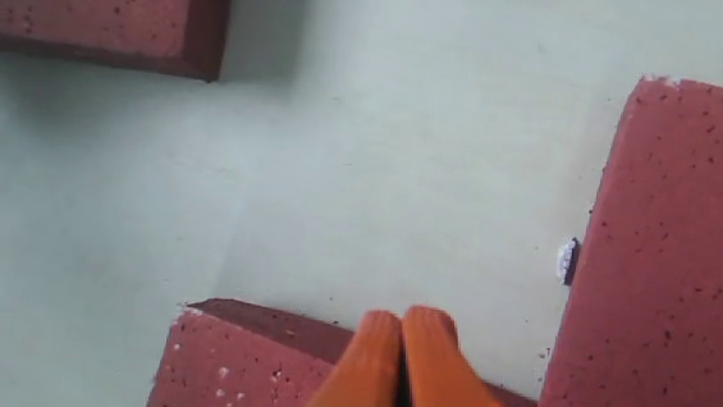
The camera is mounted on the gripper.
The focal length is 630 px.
**Question:** Along the approach direction, how far is the brick located at (683, 374) past the fingertips? Tell me briefly.
**Answer:** Around 5.2 centimeters to go.

**Question:** Is the gripper to the left of the brick located at (683, 374) in the image?
**Answer:** yes

